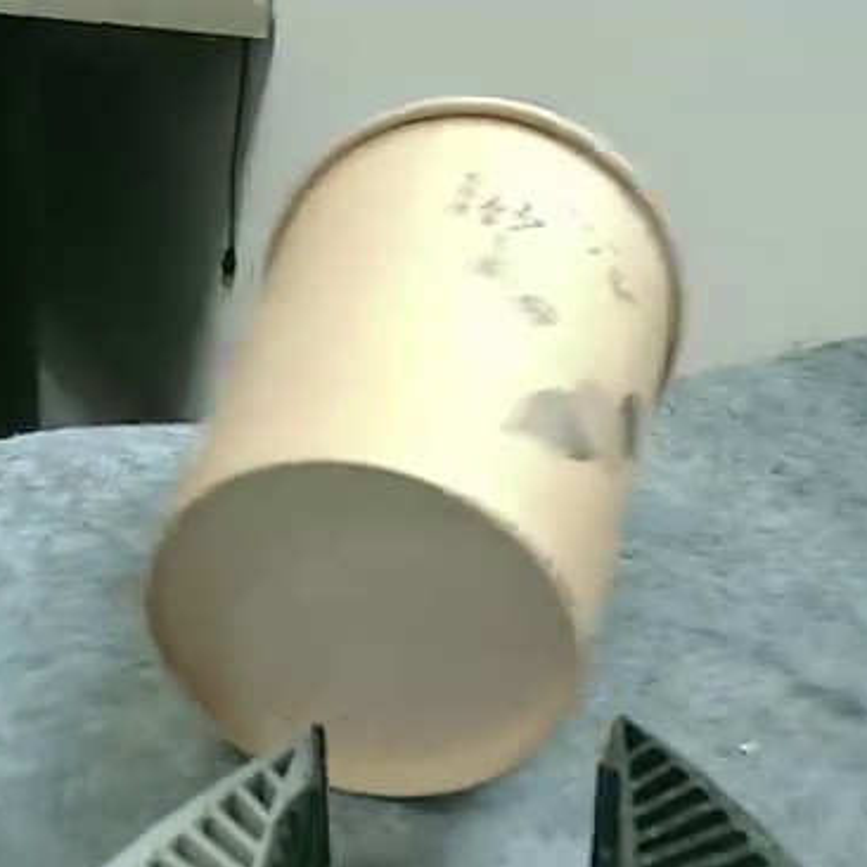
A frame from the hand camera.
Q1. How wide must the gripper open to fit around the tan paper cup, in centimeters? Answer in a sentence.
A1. The tan paper cup has a width of 4.9 centimeters.

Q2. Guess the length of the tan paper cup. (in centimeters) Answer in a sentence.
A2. A ruler laid along the tan paper cup would read about 8.7 centimeters.

